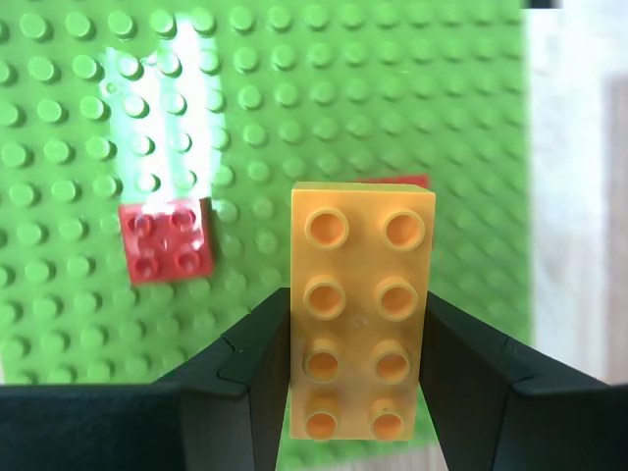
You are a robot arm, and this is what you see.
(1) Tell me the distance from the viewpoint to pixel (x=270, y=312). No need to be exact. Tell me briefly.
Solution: Pixel (x=270, y=312) sits 0.09 meters from the camera.
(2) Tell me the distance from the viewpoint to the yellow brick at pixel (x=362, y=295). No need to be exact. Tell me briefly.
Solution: The yellow brick at pixel (x=362, y=295) sits 0.09 meters from the camera.
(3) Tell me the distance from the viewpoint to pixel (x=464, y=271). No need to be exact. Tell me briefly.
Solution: Pixel (x=464, y=271) sits 0.20 meters from the camera.
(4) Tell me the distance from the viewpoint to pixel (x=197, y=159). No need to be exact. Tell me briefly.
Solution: Pixel (x=197, y=159) sits 0.17 meters from the camera.
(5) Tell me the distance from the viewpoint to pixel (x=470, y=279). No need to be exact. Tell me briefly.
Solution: Pixel (x=470, y=279) sits 0.20 meters from the camera.
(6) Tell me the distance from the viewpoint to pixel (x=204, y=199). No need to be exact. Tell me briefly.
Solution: Pixel (x=204, y=199) sits 0.17 meters from the camera.
